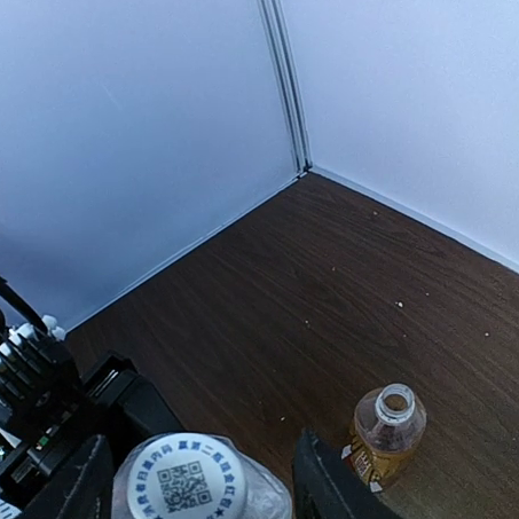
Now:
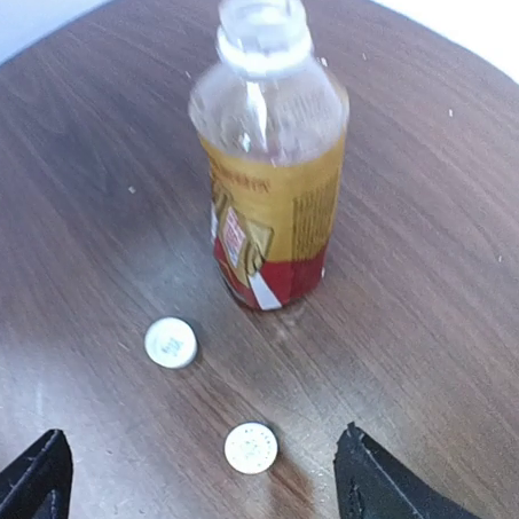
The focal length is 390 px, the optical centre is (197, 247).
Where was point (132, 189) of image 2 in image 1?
[283, 418]
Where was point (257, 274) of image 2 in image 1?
[375, 481]
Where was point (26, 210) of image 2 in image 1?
[205, 429]
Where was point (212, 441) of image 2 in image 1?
out of view
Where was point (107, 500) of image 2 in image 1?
out of view
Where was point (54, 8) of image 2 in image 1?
[178, 233]
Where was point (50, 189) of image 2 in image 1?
[222, 415]
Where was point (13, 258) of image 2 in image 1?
hidden
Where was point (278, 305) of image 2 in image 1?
[380, 489]
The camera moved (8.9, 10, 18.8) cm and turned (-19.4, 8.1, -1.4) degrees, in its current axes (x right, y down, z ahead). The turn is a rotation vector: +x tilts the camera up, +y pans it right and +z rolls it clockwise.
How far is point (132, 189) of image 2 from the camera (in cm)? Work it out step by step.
Same point in image 1: (283, 418)
Lens distortion: too large to triangulate
Depth by eye ≈ 31.1 cm
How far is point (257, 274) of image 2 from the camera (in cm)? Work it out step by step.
Same point in image 1: (375, 481)
Lens distortion: too large to triangulate
Depth by eye ≈ 19.2 cm
